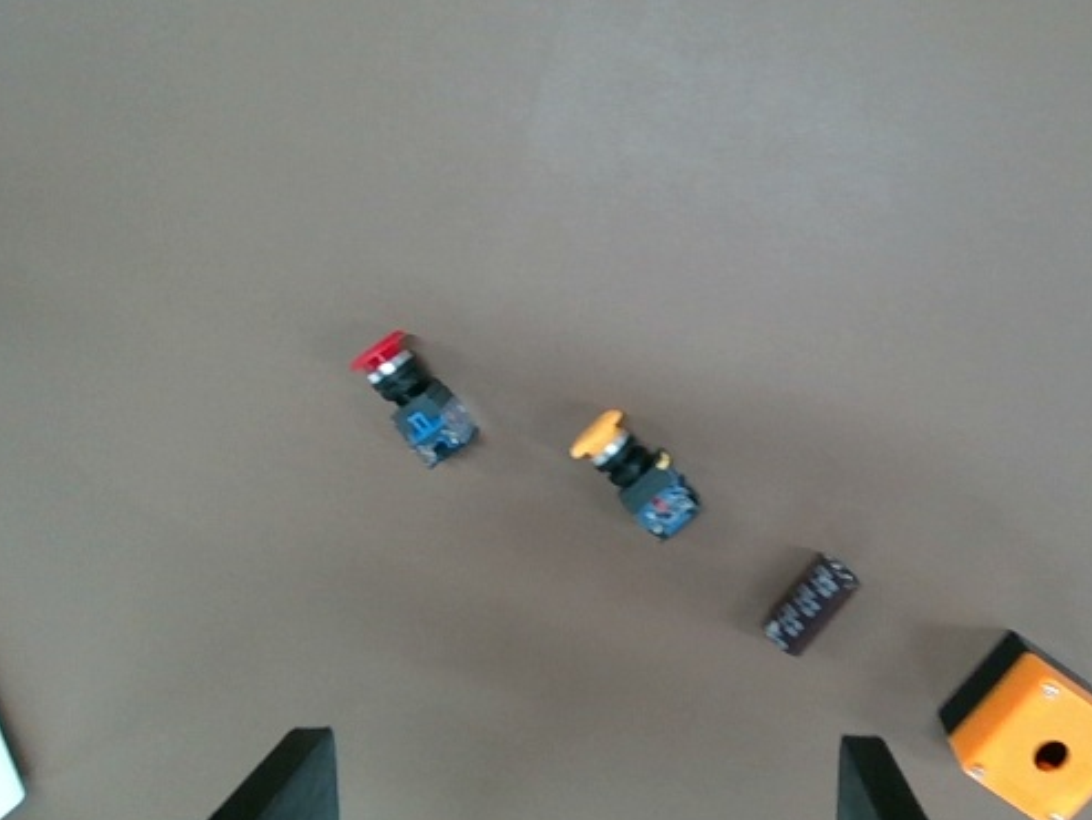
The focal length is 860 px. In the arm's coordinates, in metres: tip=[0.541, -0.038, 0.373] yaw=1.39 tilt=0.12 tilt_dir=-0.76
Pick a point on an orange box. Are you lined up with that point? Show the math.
Orange box: at (1039, 732)
Spot straight below the gripper: (667, 412)
Offset right in the picture: about 0.219 m
Offset up in the picture: about -0.179 m
Picture right, in the arm's axes = (cos(yaw), sin(yaw)) = (cos(1.39), sin(1.39)) = (0.180, 0.984)
Picture up, in the arm's axes = (-sin(yaw), cos(yaw)) = (-0.984, 0.180)
Move = offset right * picture right + offset up * picture up = 0.219 * (0.180, 0.984) + (-0.179) * (-0.984, 0.180) = (0.216, 0.183) m
Goal = tip + move = (0.541, -0.038) + (0.216, 0.183) = (0.757, 0.145) m
Distance to move = sqrt(0.216^2 + 0.183^2) = 0.283 m
Lined up (within 0.02 m)? 0.283 >= 0.02, so no
